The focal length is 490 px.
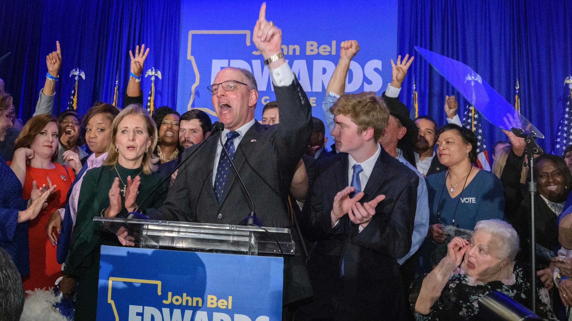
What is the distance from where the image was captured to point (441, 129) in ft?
12.3

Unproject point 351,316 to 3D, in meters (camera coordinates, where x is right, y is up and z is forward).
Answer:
(0.33, -0.77, 2.42)

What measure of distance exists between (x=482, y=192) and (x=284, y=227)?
1773mm

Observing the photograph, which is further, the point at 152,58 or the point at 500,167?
the point at 152,58

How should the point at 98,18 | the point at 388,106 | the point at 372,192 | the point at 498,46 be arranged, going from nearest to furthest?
the point at 372,192 < the point at 388,106 < the point at 498,46 < the point at 98,18

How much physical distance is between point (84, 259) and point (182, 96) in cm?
465

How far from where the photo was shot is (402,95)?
6.55 meters

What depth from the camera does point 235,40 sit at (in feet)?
22.7

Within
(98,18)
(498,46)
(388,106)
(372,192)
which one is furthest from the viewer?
(98,18)

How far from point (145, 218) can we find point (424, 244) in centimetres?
217

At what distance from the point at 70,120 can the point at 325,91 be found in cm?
336

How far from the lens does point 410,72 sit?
662 cm

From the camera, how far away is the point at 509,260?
261cm

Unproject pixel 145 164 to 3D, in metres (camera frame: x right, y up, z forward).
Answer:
(-0.85, -0.03, 2.97)

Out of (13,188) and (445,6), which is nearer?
(13,188)

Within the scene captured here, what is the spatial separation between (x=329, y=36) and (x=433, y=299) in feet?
15.7

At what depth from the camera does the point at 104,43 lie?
753 centimetres

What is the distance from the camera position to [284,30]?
6770mm

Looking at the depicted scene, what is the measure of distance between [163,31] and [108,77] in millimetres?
1098

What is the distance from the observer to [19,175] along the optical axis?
10.9ft

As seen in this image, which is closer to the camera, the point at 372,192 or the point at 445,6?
the point at 372,192

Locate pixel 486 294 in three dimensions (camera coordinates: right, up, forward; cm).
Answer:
(58, -39, 142)

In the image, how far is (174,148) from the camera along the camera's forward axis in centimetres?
413
